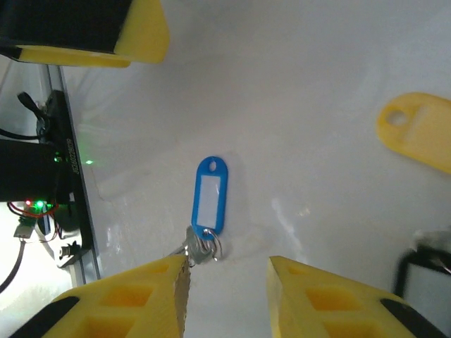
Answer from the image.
Q: Is the blue plastic tag near 212,175 or is the yellow tag near 414,123 the farther one from the camera?
A: The blue plastic tag.
Q: how long the blue plastic tag near 212,175 in real life
Use meters. Roughly is fine.
A: Approx. 0.05 meters.
